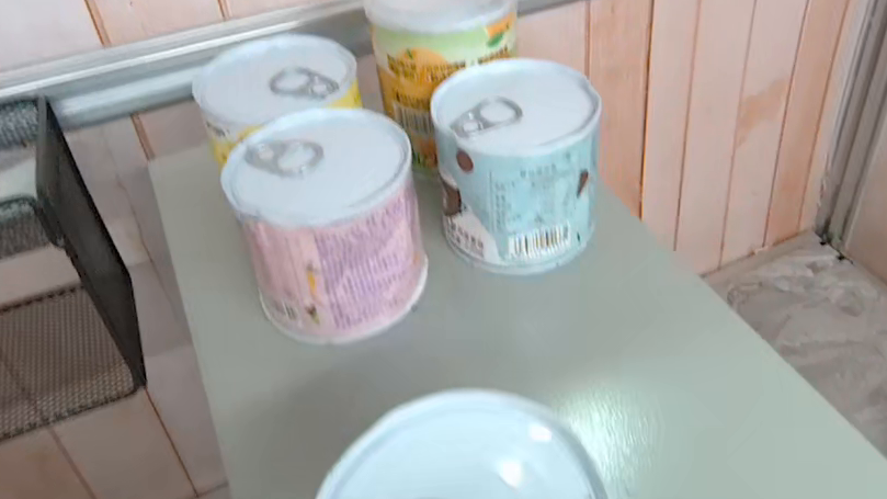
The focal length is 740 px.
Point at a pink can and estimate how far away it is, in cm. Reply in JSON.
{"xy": [330, 235], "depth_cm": 28.0}
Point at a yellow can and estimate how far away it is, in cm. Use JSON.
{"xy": [273, 87], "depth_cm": 34.5}
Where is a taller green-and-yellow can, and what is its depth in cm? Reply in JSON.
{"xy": [440, 30], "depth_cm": 34.1}
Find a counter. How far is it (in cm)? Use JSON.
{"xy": [730, 496], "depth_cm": 25.7}
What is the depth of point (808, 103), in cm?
82.4
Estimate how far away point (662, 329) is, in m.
0.32
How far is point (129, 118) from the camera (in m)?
0.50
